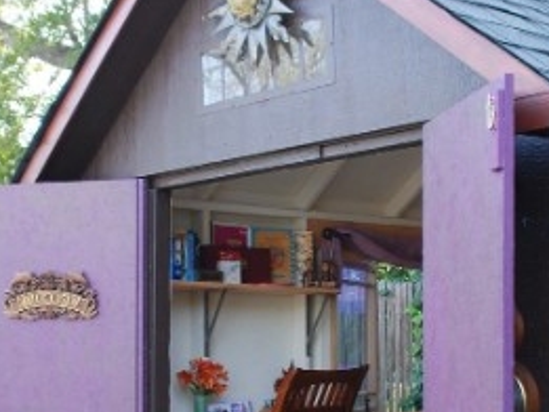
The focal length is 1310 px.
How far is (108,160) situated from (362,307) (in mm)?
2004

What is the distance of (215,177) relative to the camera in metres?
5.23

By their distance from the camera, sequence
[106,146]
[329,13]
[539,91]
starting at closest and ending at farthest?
[539,91] < [329,13] < [106,146]

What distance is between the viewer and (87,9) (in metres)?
13.6

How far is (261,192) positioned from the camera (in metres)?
6.62

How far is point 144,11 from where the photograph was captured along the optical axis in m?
5.33

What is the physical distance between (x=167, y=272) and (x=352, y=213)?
1.86m

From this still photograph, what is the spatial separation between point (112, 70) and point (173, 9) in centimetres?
36

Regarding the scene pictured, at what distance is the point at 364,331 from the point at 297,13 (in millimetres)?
2721

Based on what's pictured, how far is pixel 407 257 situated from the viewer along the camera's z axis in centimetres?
711

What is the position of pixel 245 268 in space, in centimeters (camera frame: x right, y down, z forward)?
(-14, 31, 642)

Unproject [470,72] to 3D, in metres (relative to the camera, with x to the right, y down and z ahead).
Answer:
(0.60, -0.41, 4.09)

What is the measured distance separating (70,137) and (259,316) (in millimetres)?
1509

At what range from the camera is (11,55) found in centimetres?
1335

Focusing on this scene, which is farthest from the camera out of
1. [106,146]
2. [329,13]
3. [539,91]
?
[106,146]

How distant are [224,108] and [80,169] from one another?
3.36 feet

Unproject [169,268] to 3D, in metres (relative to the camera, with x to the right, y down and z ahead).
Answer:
(-0.44, 0.26, 5.53)

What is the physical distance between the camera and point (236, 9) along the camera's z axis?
5018mm

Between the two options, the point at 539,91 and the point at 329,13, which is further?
the point at 329,13

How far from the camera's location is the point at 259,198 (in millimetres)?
6637

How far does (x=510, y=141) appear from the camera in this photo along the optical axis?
3.63m
